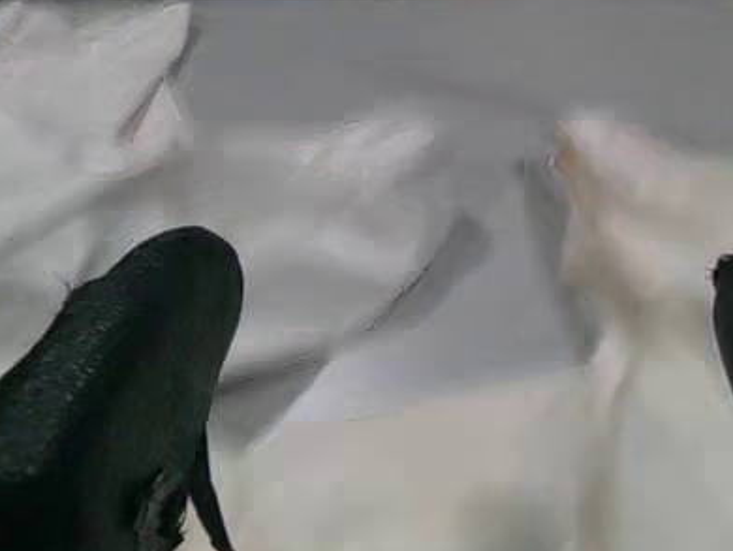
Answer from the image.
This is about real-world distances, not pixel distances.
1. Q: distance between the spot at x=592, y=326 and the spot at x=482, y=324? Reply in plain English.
The distance of the spot at x=592, y=326 from the spot at x=482, y=324 is about 3.3 cm.
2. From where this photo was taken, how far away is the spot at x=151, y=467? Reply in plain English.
From the lens, the spot at x=151, y=467 is about 7.5 cm away.
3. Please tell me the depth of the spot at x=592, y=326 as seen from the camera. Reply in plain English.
The spot at x=592, y=326 appears at a camera distance of 22.1 cm.
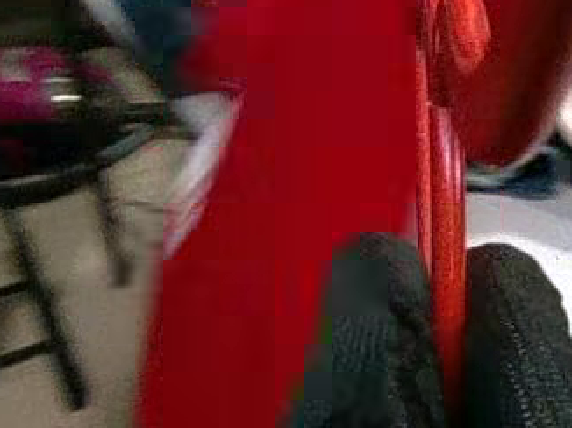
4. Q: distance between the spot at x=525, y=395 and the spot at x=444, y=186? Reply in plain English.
The distance of the spot at x=525, y=395 from the spot at x=444, y=186 is about 2.8 cm.
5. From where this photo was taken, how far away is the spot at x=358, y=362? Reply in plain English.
From the lens, the spot at x=358, y=362 is about 6.4 cm away.
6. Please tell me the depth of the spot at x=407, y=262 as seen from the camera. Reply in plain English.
The spot at x=407, y=262 appears at a camera distance of 7.8 cm.
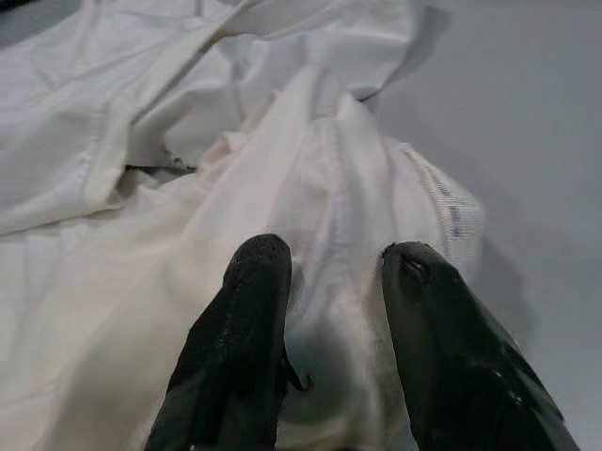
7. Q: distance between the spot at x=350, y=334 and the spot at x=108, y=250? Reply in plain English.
The distance of the spot at x=350, y=334 from the spot at x=108, y=250 is about 12.7 cm.
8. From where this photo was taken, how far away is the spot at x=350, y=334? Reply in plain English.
From the lens, the spot at x=350, y=334 is about 9.8 cm away.
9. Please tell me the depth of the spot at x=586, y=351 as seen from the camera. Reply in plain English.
The spot at x=586, y=351 appears at a camera distance of 11.9 cm.
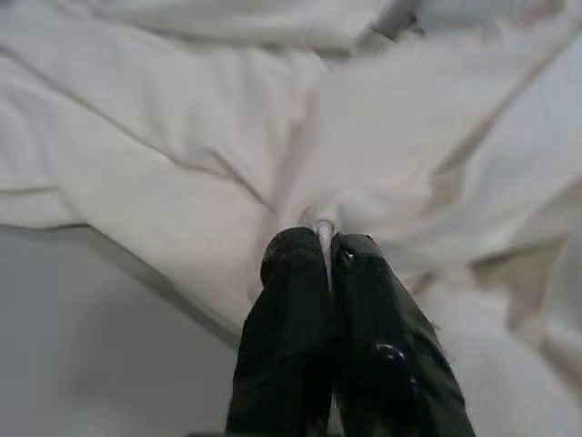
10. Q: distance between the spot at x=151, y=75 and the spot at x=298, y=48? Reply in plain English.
The distance of the spot at x=151, y=75 from the spot at x=298, y=48 is about 8.8 cm.
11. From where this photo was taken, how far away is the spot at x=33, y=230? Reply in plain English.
From the lens, the spot at x=33, y=230 is about 18.9 cm away.
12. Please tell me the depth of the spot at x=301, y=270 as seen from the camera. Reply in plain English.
The spot at x=301, y=270 appears at a camera distance of 7.4 cm.
